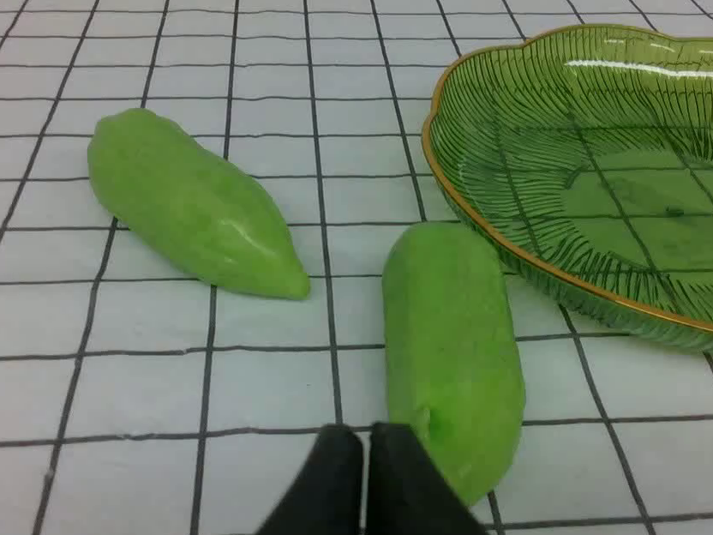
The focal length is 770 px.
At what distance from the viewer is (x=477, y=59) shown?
15.68 inches

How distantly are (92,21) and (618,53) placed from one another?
1.047 ft

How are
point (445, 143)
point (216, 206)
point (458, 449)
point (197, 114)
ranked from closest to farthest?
point (458, 449) → point (216, 206) → point (445, 143) → point (197, 114)

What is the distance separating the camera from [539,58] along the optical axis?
414 millimetres

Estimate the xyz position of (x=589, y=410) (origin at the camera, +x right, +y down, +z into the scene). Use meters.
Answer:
(0.084, 0.051, 0.278)

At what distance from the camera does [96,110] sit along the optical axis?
0.418 metres

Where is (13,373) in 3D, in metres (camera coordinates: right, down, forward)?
(-0.124, 0.038, 0.280)

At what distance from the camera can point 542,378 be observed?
28.8 cm

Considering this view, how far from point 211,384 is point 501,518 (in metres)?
0.111

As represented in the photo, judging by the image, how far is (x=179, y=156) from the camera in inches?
12.57

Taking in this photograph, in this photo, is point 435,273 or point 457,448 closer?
point 457,448

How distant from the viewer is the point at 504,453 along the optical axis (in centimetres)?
22.6

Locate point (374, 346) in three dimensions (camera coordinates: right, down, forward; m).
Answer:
(0.007, 0.031, 0.297)

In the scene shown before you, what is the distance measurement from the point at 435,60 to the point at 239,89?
123mm

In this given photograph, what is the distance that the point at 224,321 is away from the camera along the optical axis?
303 mm

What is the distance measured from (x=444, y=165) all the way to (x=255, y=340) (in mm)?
122

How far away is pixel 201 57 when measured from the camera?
46.7 centimetres

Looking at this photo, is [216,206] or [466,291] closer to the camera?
[466,291]

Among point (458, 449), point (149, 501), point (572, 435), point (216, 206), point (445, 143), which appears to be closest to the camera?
point (458, 449)

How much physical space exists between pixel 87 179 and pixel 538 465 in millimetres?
245

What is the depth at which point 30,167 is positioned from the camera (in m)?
0.375

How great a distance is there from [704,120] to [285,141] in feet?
0.720

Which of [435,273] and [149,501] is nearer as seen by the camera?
[149,501]
